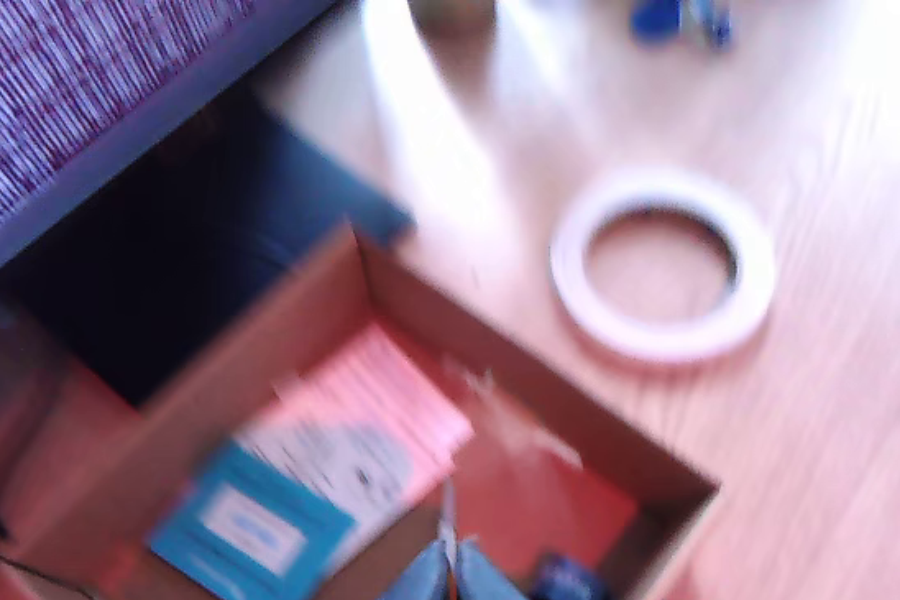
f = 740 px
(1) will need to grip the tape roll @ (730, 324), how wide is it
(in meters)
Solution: 0.116
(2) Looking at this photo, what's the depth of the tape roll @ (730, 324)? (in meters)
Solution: 0.378
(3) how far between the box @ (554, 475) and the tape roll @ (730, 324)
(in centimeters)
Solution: 12.0
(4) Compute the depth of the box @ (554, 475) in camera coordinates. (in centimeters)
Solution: 35.9
